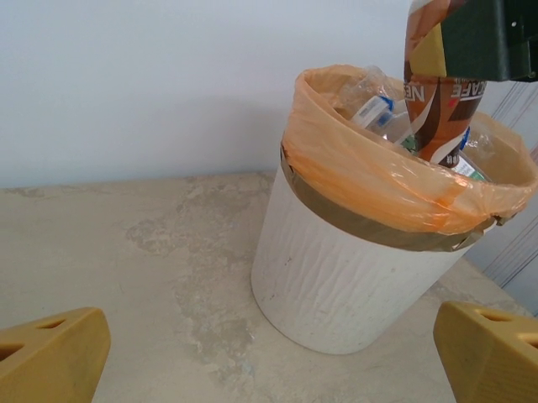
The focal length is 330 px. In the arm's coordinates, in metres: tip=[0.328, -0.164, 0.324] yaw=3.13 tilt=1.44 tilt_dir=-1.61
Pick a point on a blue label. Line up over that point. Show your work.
Blue label: pixel (374, 109)
Where the gripper would land: below the picture
Gap right in the picture ≈ 0.113 m
Gap up in the picture ≈ 0.274 m
Picture right, in the arm's axes = (cos(yaw), sin(yaw)) = (cos(3.13), sin(3.13)) = (-1.000, 0.012)
Picture up, in the arm's axes = (-sin(yaw), cos(yaw)) = (-0.012, -1.000)
Move = gap right × picture right + gap up × picture up = 0.113 × (-1.000, 0.012) + 0.274 × (-0.012, -1.000) = (-0.116, -0.273) m
Goal = tip + move = (0.328, -0.164) + (-0.116, -0.273) = (0.212, -0.437) m
Distance to move = √((-0.116)² + (-0.273)²) = 0.297 m
Lined up before moving (within 0.02 m)? 0.297 ≥ 0.02, so no
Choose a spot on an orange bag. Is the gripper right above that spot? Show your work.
Orange bag: pixel (370, 180)
Where the gripper would land: below the picture
Gap right in the picture ≈ 0.100 m
Gap up in the picture ≈ 0.182 m
Picture right, in the arm's axes = (cos(yaw), sin(yaw)) = (cos(3.13), sin(3.13)) = (-1.000, 0.012)
Picture up, in the arm's axes = (-sin(yaw), cos(yaw)) = (-0.012, -1.000)
Move = gap right × picture right + gap up × picture up = 0.100 × (-1.000, 0.012) + 0.182 × (-0.012, -1.000) = (-0.102, -0.181) m
Goal = tip + move = (0.328, -0.164) + (-0.102, -0.181) = (0.226, -0.345) m
Distance to move = √((-0.102)² + (-0.181)²) = 0.208 m
Lined up (within 0.02 m)? 0.208 ≥ 0.02, so no
